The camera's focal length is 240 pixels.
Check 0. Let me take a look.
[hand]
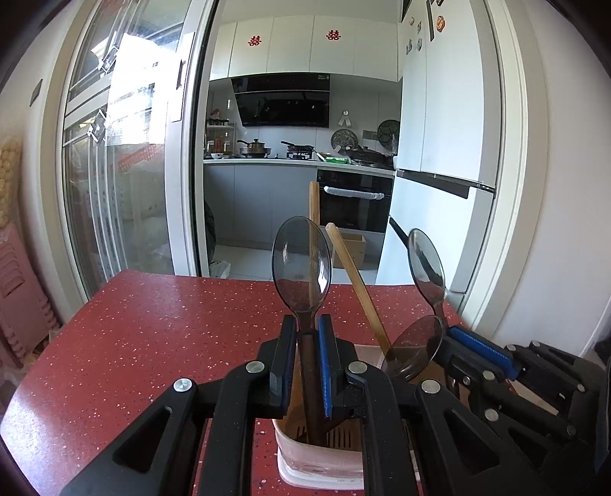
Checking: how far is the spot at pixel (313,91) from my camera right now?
The camera is 1.681m from the spot at pixel (313,91).
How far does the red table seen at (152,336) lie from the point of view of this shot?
0.295m.
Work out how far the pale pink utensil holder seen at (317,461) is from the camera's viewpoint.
Around 0.091m.
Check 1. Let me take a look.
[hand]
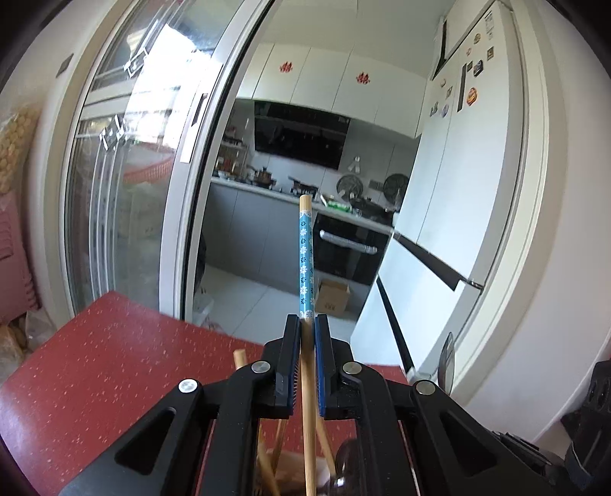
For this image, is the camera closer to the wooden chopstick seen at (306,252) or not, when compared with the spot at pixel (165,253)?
Yes.
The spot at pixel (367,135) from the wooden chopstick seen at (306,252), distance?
The distance is about 2.315m.
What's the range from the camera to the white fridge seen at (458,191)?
The white fridge seen at (458,191) sits about 0.595m away.
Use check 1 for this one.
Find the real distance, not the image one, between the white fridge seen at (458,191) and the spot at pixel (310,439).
Just about 0.744m.
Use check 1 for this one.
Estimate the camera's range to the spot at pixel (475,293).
I'd estimate 0.461m.
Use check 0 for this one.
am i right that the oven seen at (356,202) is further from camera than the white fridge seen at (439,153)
Yes.
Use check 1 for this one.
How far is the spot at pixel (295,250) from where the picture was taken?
1.929m.
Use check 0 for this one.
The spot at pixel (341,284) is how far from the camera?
Around 0.497m.
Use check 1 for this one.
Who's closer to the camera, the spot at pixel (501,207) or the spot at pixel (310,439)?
The spot at pixel (310,439) is nearer the lens.
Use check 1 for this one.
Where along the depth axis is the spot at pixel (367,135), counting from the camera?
It's about 2.022m away.
